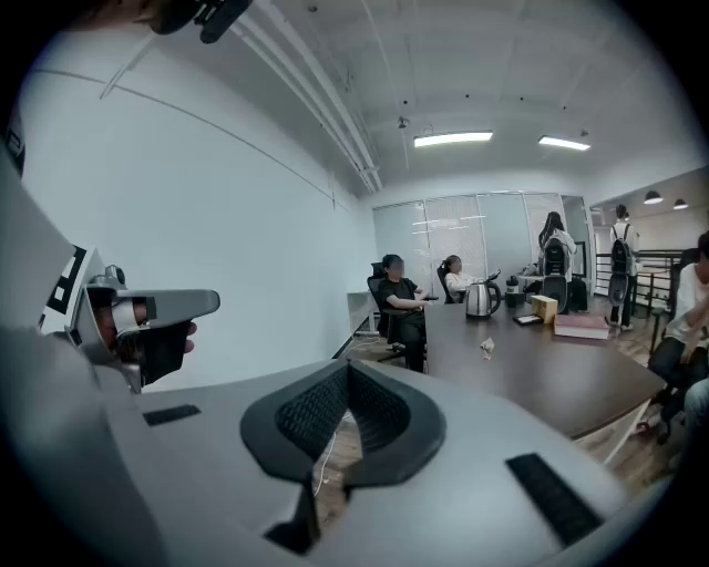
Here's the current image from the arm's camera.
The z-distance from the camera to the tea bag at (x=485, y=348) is fifty-four centimetres.
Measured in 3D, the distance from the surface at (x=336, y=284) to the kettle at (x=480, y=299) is one hundred sixty-eight centimetres.
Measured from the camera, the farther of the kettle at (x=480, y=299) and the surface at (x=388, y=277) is the surface at (x=388, y=277).
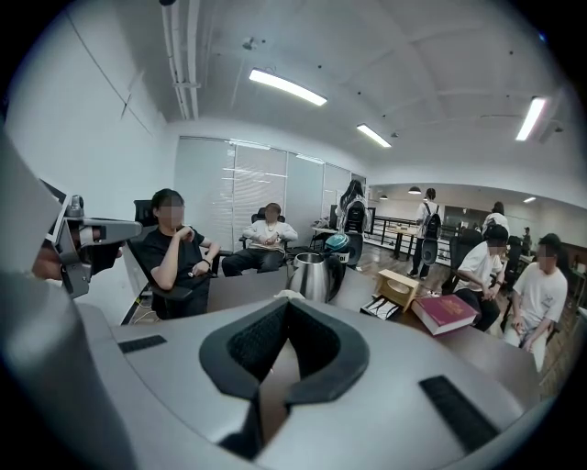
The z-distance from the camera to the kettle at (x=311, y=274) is forty centimetres.
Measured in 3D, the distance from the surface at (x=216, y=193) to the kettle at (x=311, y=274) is two hundred fifty-four centimetres.
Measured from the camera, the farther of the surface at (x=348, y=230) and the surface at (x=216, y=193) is the surface at (x=216, y=193).
